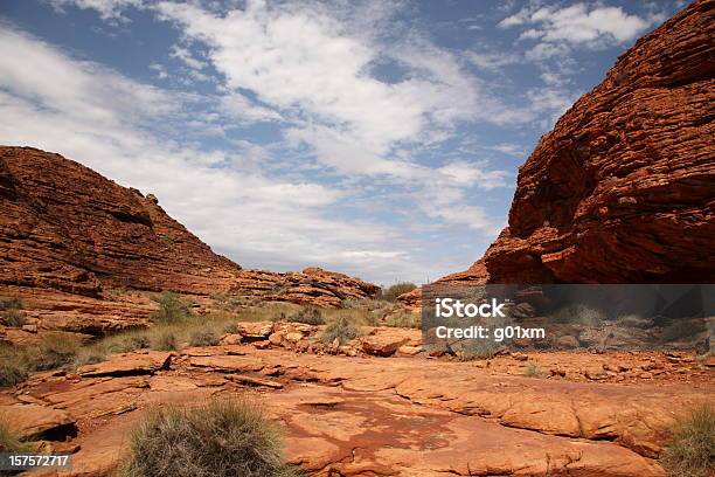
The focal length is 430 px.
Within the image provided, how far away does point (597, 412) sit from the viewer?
571 centimetres

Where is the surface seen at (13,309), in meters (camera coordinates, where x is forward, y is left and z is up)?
(14.84, 11.87, -2.44)

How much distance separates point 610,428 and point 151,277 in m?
32.5

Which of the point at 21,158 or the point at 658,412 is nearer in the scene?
the point at 658,412

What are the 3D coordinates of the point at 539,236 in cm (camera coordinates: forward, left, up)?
(1517, -641, 6)

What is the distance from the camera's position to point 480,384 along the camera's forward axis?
25.2 feet

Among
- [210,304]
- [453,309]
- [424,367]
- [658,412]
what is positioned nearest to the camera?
[658,412]

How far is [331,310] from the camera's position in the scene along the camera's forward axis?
22469mm

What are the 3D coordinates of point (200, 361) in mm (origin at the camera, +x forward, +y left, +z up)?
(10625, 3881, -3044)

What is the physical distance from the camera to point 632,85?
38.2 ft

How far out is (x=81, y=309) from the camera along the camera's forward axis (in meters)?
15.6

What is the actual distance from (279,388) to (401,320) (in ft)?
30.5

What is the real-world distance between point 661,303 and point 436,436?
31.5 feet

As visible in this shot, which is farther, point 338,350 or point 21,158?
point 21,158

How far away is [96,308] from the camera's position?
16.2 metres

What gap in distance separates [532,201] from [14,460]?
15628 millimetres

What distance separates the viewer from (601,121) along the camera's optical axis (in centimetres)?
1230

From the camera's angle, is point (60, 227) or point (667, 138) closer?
point (667, 138)

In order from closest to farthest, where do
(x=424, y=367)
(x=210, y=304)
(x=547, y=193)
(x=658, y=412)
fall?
1. (x=658, y=412)
2. (x=424, y=367)
3. (x=547, y=193)
4. (x=210, y=304)

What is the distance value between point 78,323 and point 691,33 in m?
19.0

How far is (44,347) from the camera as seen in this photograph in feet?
35.2

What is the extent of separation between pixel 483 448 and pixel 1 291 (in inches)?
765

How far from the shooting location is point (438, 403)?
7.19 meters
